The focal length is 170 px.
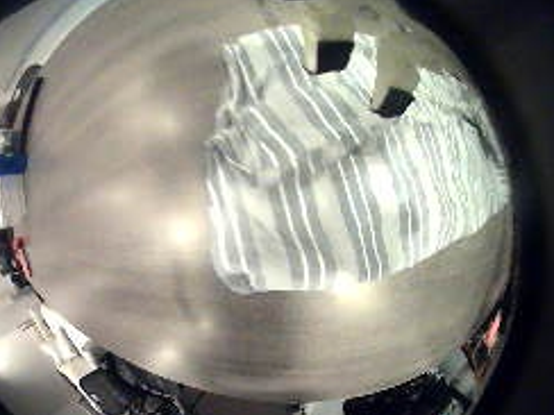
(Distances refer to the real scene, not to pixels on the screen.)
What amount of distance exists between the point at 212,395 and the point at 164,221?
2136 millimetres

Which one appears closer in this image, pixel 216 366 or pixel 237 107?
pixel 237 107

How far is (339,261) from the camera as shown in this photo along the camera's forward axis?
13.4 cm

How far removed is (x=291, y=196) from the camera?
149 millimetres

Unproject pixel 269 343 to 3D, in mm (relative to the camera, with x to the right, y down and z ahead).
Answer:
(2, 172, 178)

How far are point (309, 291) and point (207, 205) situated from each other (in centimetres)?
14.4

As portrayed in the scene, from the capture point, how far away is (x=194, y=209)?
0.551 ft

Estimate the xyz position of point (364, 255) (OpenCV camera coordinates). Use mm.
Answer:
(77, 37, 143)

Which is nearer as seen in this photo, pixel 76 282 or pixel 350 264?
pixel 350 264

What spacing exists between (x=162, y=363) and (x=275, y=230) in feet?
1.102

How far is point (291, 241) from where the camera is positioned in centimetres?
14.2

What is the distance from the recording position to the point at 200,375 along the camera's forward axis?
180mm

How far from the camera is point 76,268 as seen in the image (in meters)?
0.166

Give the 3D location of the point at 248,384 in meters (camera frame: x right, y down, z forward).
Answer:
(-0.020, 0.282, 0.182)

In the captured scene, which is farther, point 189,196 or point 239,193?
point 189,196

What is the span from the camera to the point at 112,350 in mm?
176

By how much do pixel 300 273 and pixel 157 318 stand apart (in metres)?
0.225

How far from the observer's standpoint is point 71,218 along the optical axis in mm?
162

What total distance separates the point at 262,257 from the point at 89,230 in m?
0.290

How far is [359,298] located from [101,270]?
38.9cm

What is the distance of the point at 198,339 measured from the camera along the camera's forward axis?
17.6cm
